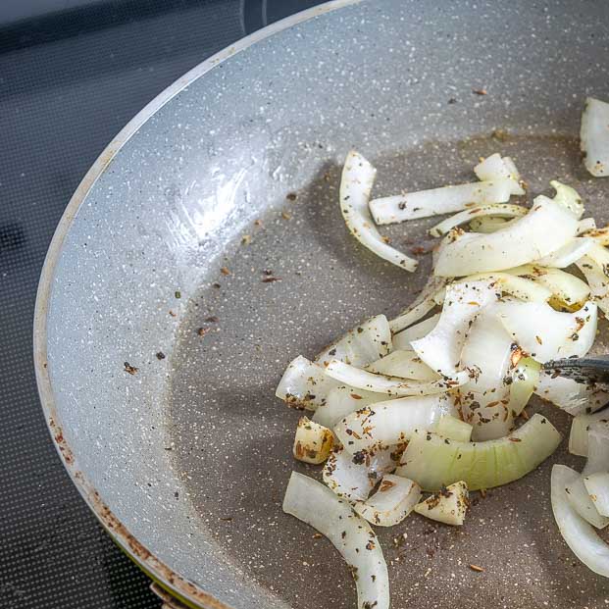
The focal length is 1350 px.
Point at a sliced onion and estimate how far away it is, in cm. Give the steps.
Location: (480, 456)
Opposite edges: (399, 470), (557, 444)
Size in the image = sqrt((557 - 399)**2 + (470 - 444)**2) = 160 px
Real size ~ 5.9 cm
Depth = focal length * real size / size in the image = 1350 * 5.9 / 160 = 49.8 cm
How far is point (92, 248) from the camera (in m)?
0.541
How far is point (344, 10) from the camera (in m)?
0.604
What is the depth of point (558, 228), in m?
0.554
